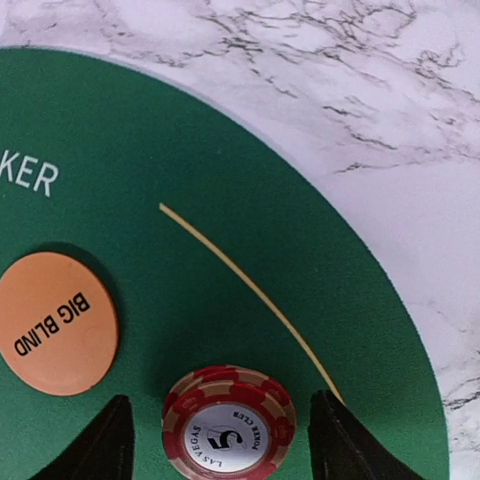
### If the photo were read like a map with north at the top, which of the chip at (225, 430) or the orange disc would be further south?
the chip

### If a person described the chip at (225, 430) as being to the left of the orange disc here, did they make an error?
yes

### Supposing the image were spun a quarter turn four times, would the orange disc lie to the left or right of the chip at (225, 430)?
left

